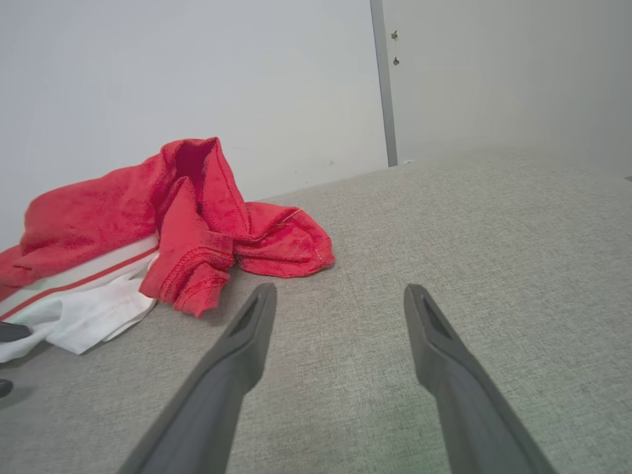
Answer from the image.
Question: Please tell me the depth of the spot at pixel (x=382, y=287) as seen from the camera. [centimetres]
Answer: 20.9 centimetres.

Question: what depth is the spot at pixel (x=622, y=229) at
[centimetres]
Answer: 21.2 centimetres.

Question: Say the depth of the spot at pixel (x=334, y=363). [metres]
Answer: 0.172 metres.

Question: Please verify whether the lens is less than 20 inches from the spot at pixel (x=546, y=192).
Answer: Yes.

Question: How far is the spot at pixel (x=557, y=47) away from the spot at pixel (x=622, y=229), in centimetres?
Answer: 51.6 centimetres.

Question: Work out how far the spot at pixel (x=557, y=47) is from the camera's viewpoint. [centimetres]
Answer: 54.3 centimetres.

